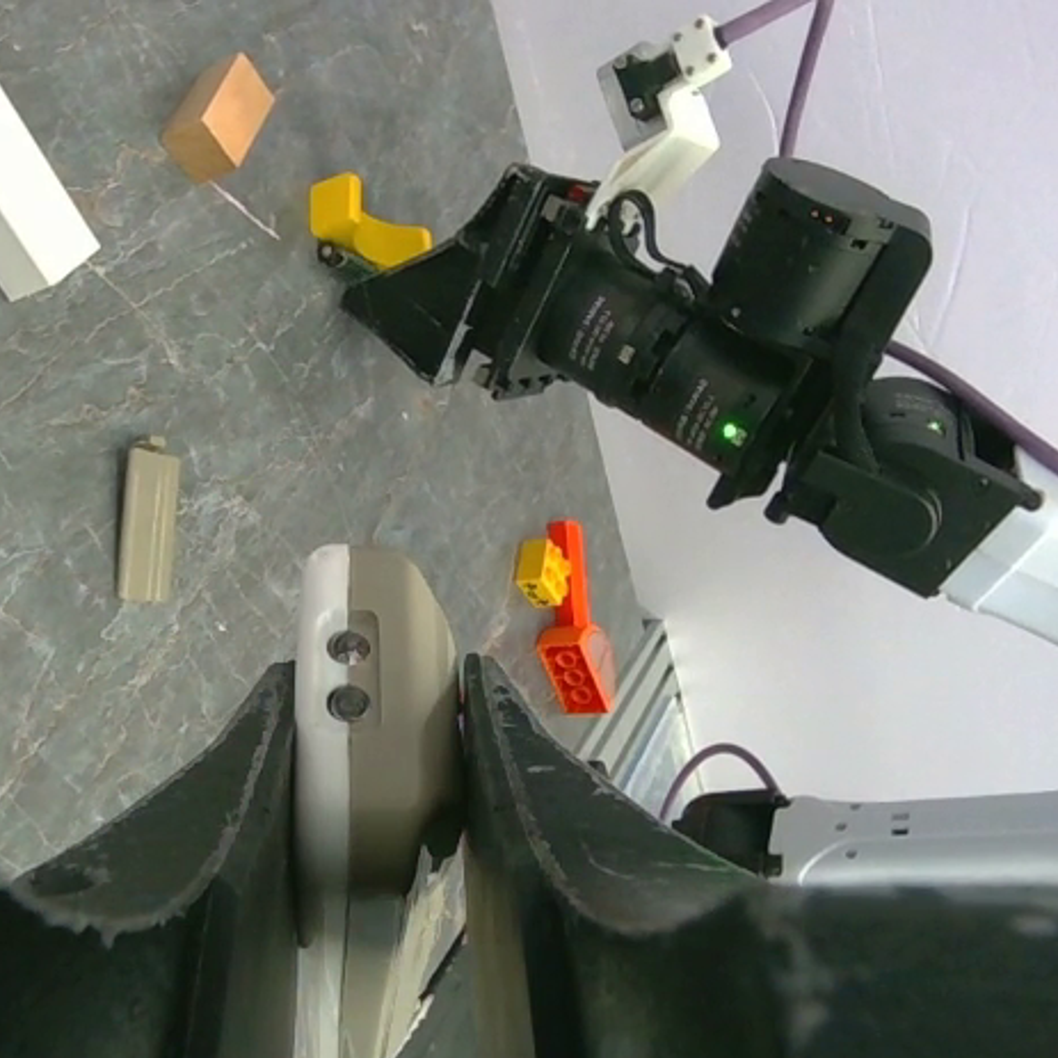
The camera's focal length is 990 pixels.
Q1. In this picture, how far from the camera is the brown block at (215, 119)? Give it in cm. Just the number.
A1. 39.3

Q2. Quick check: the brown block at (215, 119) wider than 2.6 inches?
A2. no

